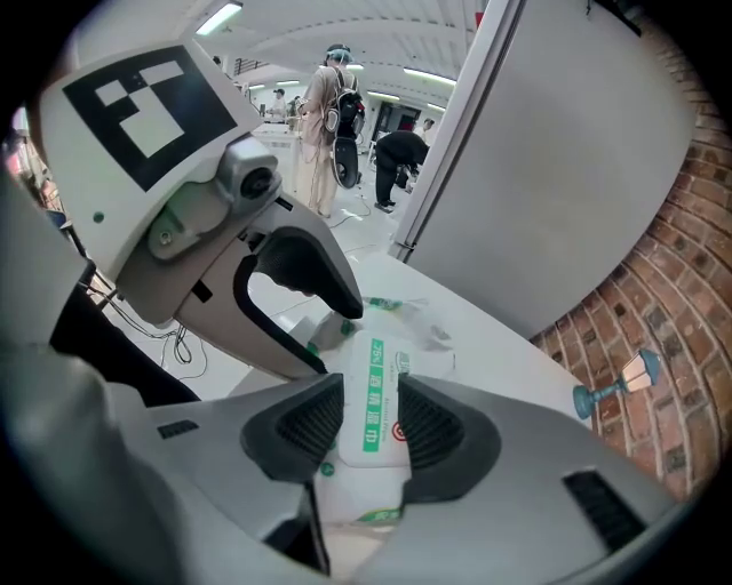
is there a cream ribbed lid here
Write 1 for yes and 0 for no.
0
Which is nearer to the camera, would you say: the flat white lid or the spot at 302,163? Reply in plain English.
Between the flat white lid and the spot at 302,163, the one more in the foreground is the flat white lid.
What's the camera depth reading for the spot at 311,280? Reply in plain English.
Seen from the camera, the spot at 311,280 lies at a depth of 134 millimetres.
